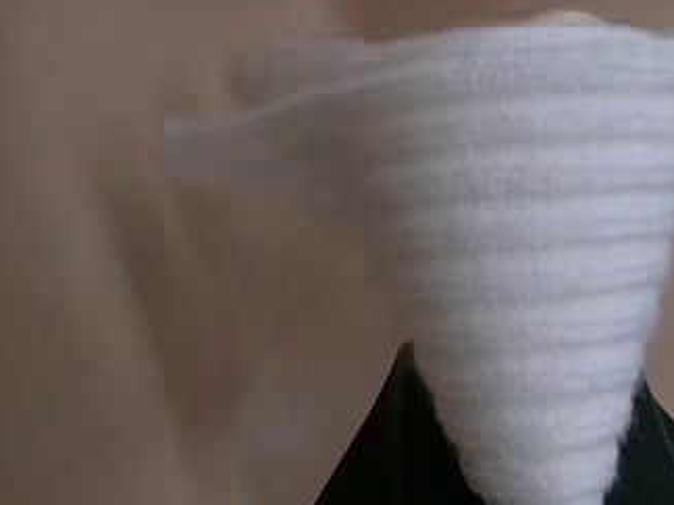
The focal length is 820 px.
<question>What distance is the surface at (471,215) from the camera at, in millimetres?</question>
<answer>It's 57 mm away.</answer>
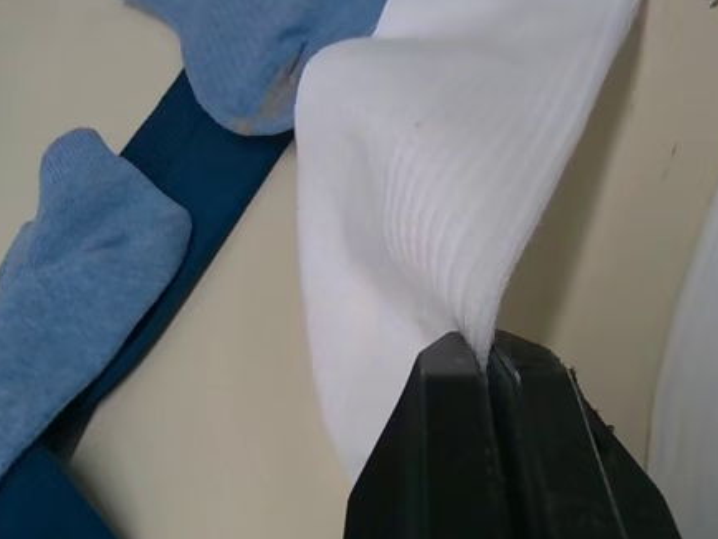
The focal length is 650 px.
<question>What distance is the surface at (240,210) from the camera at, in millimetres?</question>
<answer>It's 210 mm away.</answer>
